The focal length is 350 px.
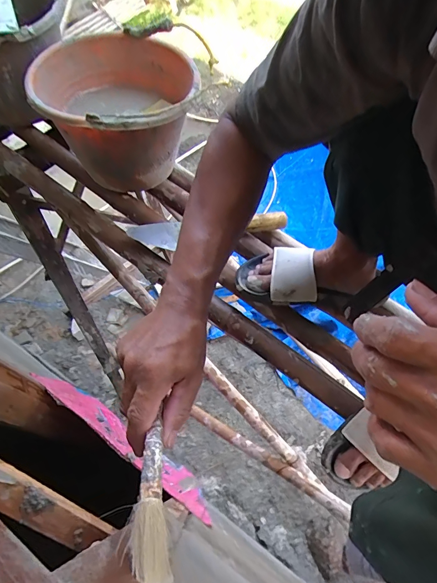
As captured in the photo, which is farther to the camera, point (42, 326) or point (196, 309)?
point (42, 326)

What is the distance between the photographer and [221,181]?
337mm

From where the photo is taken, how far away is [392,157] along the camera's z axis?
387mm

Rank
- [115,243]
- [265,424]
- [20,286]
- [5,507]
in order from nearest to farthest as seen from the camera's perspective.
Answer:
[5,507]
[115,243]
[265,424]
[20,286]

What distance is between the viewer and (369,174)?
1.332 feet

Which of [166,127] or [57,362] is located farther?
[57,362]

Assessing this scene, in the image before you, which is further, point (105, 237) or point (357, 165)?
point (105, 237)

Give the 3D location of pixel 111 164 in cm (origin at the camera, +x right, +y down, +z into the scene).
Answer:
(-19.3, -22.9, 63.6)

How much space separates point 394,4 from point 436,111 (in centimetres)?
6.6

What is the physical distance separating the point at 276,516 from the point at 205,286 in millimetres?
1994

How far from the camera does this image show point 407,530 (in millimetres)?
236

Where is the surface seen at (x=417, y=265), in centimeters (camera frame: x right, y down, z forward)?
(20.5, -2.7, 36.3)

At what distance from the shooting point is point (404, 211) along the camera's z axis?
16.53 inches

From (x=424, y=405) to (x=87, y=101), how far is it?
78.6cm

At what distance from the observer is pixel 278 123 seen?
30.5cm

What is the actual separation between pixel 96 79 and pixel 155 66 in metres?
0.11

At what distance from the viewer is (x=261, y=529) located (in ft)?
6.00

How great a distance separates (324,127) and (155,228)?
42.6 centimetres

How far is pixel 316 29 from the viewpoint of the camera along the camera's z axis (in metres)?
0.25

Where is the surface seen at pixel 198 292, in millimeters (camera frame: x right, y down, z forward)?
(-19, 1, 326)

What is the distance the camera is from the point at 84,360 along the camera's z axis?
7.303 feet

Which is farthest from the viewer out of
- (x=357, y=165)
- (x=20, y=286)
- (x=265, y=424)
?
(x=20, y=286)

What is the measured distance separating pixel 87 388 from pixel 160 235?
175.0 cm
